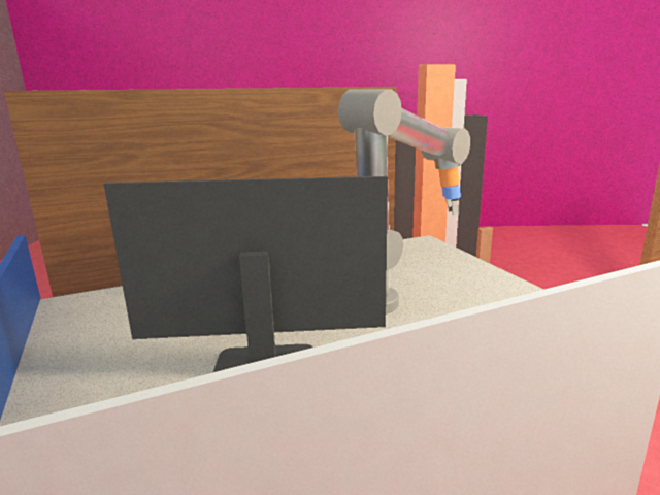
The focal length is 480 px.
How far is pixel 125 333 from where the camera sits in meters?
1.25

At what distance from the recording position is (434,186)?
9.462 feet

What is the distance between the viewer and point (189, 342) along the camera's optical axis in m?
1.20

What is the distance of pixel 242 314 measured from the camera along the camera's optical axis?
1.03 m

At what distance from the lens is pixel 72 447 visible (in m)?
0.60

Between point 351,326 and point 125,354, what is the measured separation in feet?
1.79

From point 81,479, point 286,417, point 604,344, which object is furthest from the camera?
point 604,344

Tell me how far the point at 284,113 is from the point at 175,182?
106.2 centimetres

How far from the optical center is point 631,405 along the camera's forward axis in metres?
1.10

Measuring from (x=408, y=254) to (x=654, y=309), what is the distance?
861 mm

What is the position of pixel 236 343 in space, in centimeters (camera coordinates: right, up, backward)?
(-22.8, -23.6, -118.6)

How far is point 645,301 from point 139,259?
3.499 ft

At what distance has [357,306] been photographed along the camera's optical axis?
1.03 metres

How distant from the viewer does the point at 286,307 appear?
3.369ft

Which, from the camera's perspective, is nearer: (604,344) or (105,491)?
(105,491)

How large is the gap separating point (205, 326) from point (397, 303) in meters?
0.54

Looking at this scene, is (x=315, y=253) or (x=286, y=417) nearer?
(x=286, y=417)

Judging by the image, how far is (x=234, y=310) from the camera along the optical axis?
1.02 m

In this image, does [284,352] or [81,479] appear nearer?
[81,479]

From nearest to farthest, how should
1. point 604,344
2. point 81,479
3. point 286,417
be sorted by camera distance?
point 81,479 → point 286,417 → point 604,344

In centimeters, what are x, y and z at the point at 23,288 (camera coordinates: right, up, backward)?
(-79.5, -10.6, -129.0)

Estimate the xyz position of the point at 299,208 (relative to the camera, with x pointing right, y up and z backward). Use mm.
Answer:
(-60, 77, -957)

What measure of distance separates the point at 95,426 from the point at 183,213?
1.486 ft
